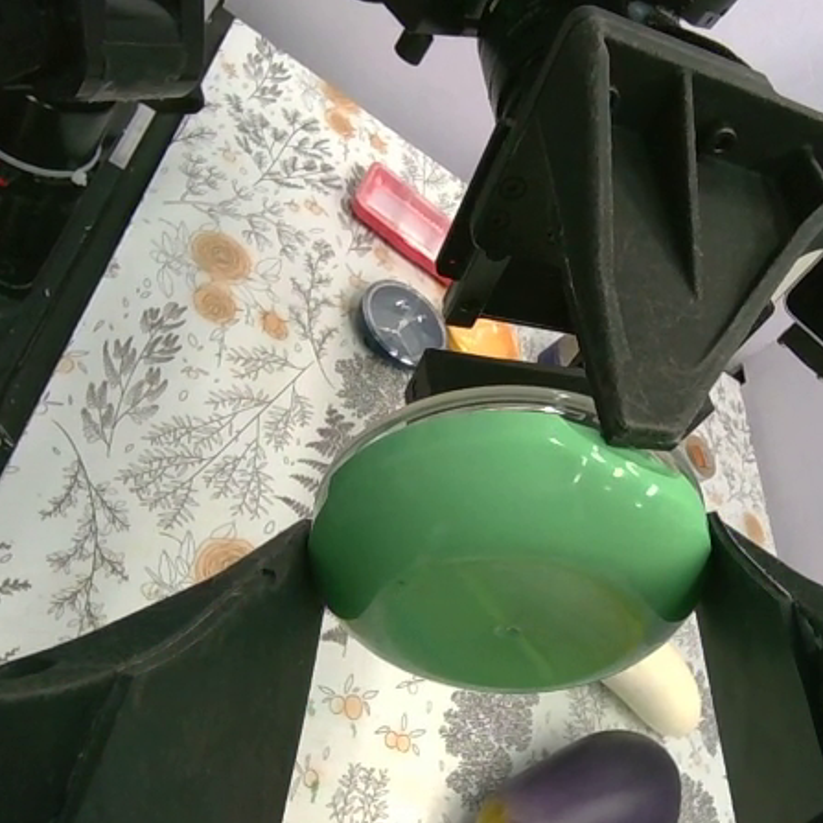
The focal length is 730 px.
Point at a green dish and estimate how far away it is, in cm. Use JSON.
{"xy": [501, 551], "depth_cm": 10.8}
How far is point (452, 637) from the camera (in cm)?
12.8
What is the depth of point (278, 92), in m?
0.58
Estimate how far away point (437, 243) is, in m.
0.62
